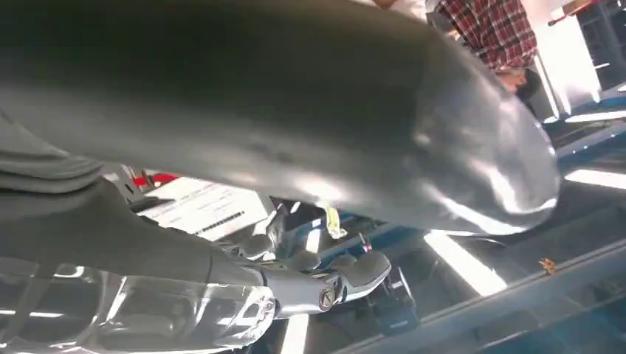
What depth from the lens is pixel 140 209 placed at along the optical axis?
1250mm

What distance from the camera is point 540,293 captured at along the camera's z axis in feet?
7.375

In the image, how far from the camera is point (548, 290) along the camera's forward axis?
7.342 ft

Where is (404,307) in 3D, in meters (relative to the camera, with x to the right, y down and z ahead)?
(0.592, 0.843, 2.078)

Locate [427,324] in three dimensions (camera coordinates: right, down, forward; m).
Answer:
(0.854, 1.092, 2.373)

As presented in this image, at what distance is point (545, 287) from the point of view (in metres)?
2.237

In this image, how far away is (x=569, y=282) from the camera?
2.212 metres

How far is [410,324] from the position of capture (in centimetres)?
207.3

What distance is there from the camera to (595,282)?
2.191 metres

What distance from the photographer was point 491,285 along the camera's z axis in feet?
8.079

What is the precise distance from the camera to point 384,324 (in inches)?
81.95

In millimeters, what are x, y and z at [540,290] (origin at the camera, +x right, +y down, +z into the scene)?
(1613, 796, 2245)
